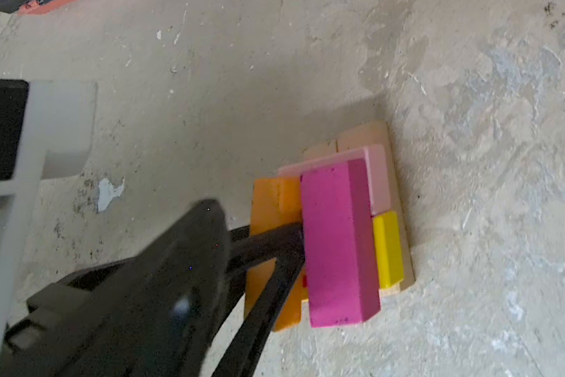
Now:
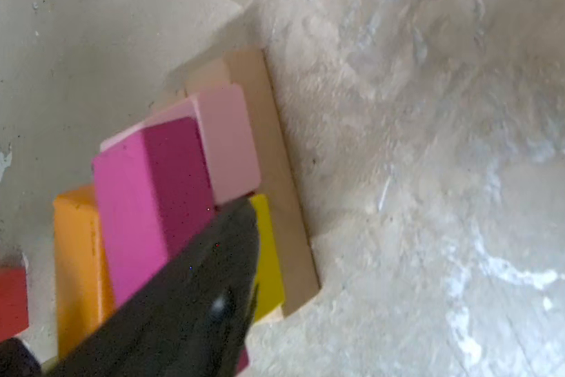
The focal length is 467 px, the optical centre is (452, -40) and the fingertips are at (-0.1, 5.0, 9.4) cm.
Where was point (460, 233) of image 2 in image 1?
[515, 241]
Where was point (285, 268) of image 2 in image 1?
[400, 261]
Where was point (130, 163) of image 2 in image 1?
[337, 179]
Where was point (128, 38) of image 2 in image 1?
[268, 104]
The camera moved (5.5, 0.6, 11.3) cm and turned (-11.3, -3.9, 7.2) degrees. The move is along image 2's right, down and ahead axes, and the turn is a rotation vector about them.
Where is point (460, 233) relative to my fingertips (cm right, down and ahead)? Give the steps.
Same point in image 1: (515, 241)
Lens distortion: small, but non-square pixels can throw off triangulation
Depth by eye: about 12.2 cm
Right of the camera: about 0.2 cm
Down from the camera: about 6.7 cm
Offset = (right, down, depth) - fingertips = (0.2, 6.7, 12.2) - (-0.1, 5.0, 9.4) = (0.3, 1.7, 2.8) cm
Between the fingers? no
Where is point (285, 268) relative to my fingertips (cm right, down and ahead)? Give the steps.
Same point in image 1: (400, 261)
Lens distortion: small
Without the rotation = (400, 261) rotated by (11.3, 3.9, -7.2) degrees = (464, 145)
Parallax in x = 464 - 285 = 179 px
Pixels from centre = 464 - 452 = 12 px
Depth = (focal length * move right - pixels from centre * move ahead) / parallax = (467 * 5.5 - 12 * 11.3) / 179 = (2568.5 - 135.6) / 179 = 2432.9 / 179 = 13.6 cm
Right of the camera: about -4.9 cm
Down from the camera: about 8.4 cm
Offset = (right, down, depth) - fingertips = (-4.9, 8.4, 13.6) - (-0.1, 5.0, 9.4) = (-4.8, 3.4, 4.2) cm
Between the fingers? no
